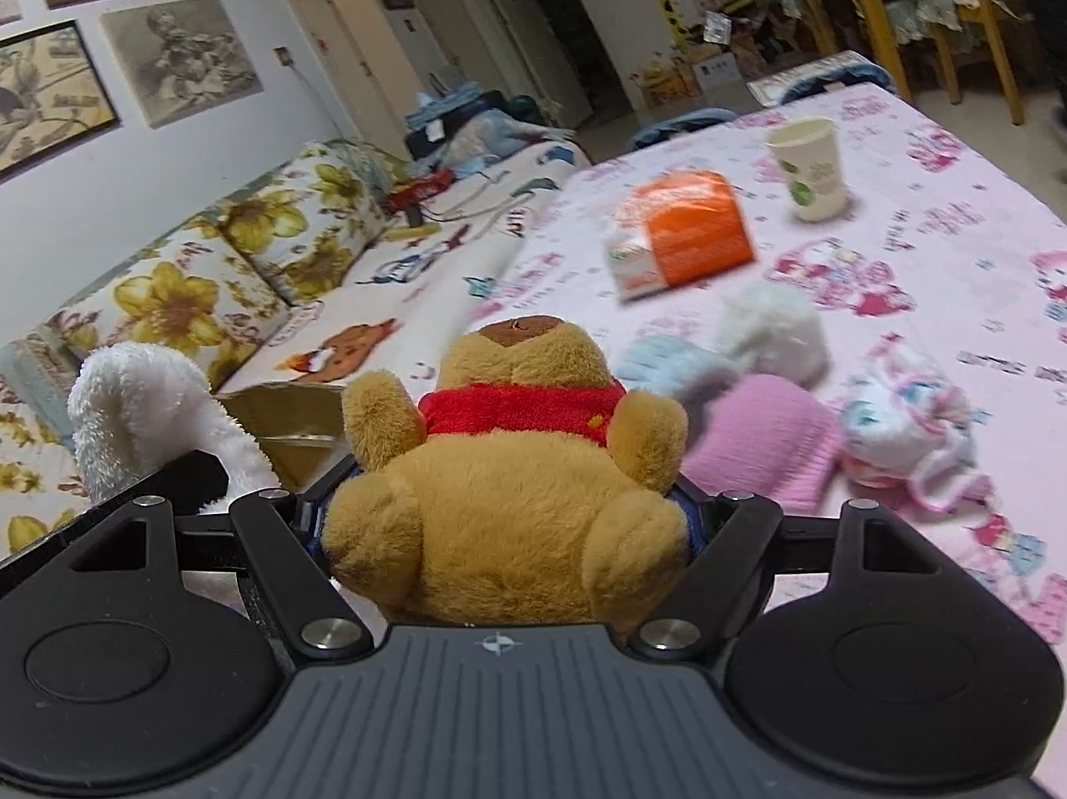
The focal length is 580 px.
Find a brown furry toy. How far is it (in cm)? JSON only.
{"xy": [507, 501], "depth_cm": 9.8}
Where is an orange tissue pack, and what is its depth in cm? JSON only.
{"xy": [676, 232], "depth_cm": 42.6}
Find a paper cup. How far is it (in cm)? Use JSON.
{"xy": [806, 144], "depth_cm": 39.4}
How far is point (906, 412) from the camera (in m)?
0.181
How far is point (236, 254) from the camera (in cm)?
124.3
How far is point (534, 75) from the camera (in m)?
3.999
